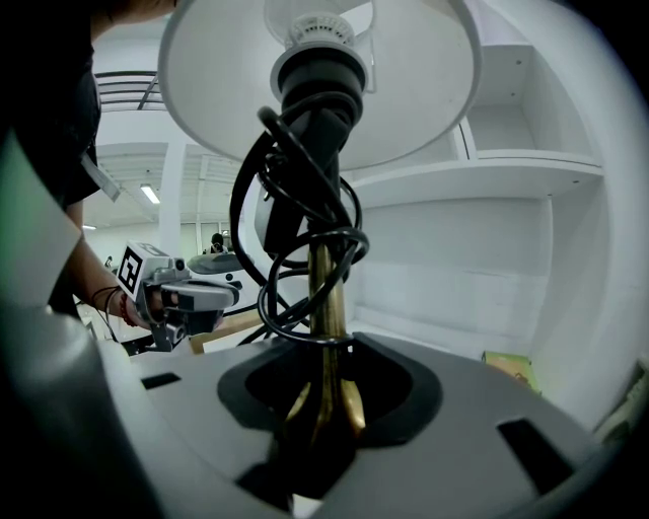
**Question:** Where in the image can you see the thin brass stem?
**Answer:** (326, 304)

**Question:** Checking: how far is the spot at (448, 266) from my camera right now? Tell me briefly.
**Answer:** Estimated at 409 millimetres.

